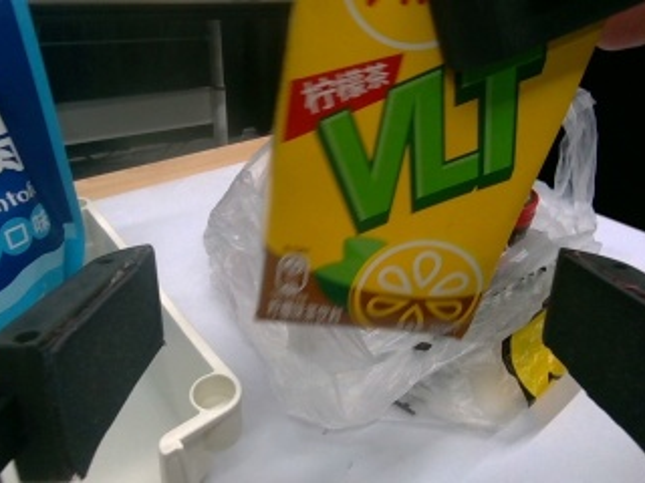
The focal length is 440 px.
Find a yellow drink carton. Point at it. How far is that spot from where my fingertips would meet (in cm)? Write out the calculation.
Where the fingertips would meet: at (348, 271), depth ~ 11.4 cm
Yellow drink carton: at (412, 141), depth ~ 8.4 cm
Forward = object depth - fingertip depth = 8.4 - 11.4 = -3.0 cm
Right of the fingertips ~ 1.0 cm
Down from the fingertips ~ -2.7 cm
Straight-line distance = sqrt(forward**2 + right**2 + down**2) = sqrt((-3.0)**2 + 1.0**2 + (-2.7)**2) = 4.2 cm
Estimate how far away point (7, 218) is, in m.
0.20
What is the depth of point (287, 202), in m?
0.09
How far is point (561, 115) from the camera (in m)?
0.08
